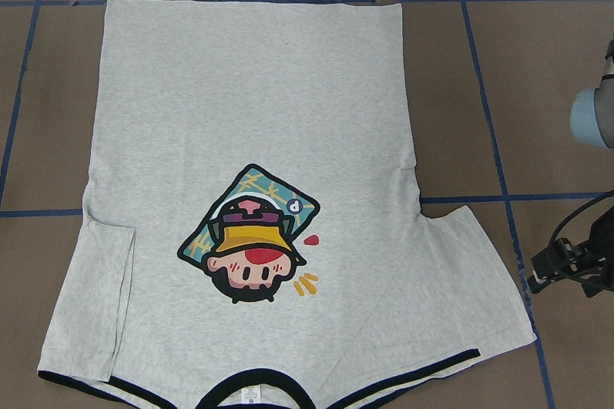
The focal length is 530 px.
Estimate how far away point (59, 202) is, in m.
0.820
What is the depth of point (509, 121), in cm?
91.7
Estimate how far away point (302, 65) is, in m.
0.939
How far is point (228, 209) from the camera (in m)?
0.824
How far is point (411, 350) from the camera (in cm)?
74.9
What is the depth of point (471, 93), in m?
0.935
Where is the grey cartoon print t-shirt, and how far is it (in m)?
(254, 230), 0.811 m
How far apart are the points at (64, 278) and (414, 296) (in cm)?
51.0
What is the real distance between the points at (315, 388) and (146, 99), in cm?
52.1
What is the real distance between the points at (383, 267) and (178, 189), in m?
0.337
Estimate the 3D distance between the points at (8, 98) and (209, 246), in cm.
42.6
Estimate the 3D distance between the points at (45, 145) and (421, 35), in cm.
67.9
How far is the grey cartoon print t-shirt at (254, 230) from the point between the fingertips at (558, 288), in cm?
43.8
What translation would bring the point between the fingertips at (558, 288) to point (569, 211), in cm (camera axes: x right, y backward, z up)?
7.4, -11.4, 9.0
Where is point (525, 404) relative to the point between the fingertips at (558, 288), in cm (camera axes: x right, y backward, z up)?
-5.1, 1.0, -15.6
